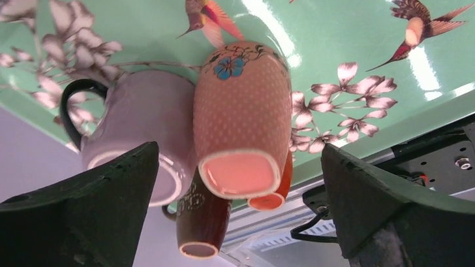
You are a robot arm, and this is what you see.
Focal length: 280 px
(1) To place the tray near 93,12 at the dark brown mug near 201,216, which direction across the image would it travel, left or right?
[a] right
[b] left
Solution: a
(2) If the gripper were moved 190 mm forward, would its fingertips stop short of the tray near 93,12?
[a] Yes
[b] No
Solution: b
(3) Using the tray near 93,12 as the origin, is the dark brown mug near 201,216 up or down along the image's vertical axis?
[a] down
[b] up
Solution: a
